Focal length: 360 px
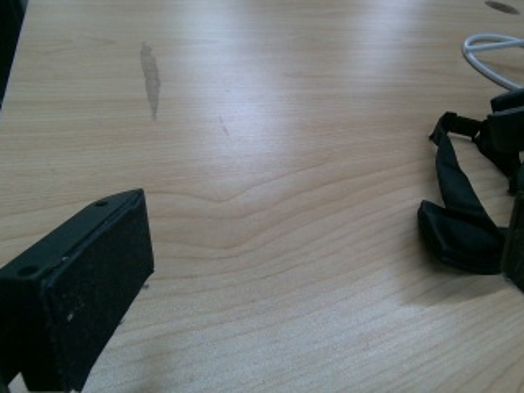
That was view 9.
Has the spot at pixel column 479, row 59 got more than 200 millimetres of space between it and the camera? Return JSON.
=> {"value": true}
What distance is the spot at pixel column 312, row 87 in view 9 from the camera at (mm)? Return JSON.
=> {"value_mm": 237}
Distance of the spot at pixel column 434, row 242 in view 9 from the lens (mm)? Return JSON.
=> {"value_mm": 145}
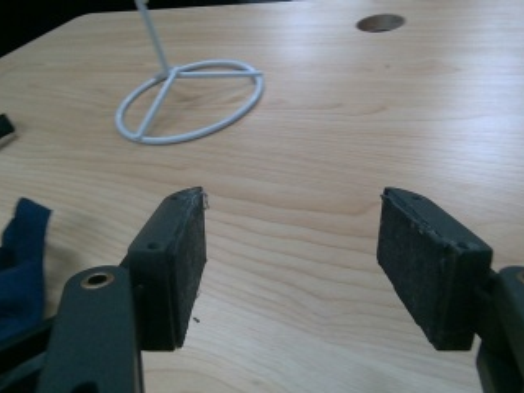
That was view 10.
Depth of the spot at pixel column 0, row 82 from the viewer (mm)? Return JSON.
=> {"value_mm": 465}
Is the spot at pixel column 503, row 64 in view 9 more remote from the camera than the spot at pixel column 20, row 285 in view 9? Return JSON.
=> {"value": true}
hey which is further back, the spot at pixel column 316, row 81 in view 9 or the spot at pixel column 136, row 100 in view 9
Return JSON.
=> {"value": "spot at pixel column 316, row 81 in view 9"}
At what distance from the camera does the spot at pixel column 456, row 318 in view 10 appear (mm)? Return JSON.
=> {"value_mm": 73}
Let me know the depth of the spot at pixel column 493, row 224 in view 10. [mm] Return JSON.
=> {"value_mm": 174}
